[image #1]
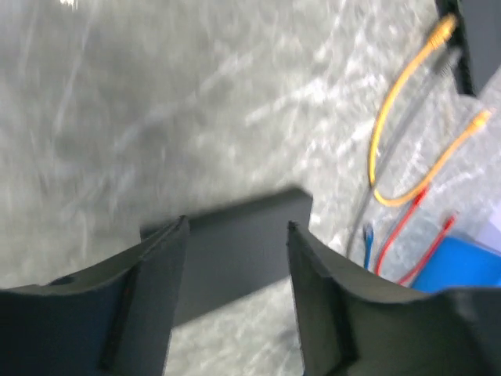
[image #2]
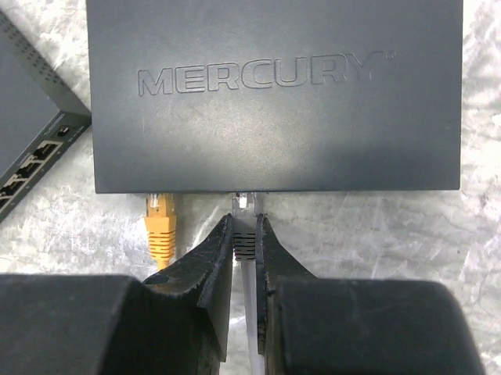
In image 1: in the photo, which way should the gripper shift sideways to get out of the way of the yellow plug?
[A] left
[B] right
[A]
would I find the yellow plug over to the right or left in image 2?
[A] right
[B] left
[B]
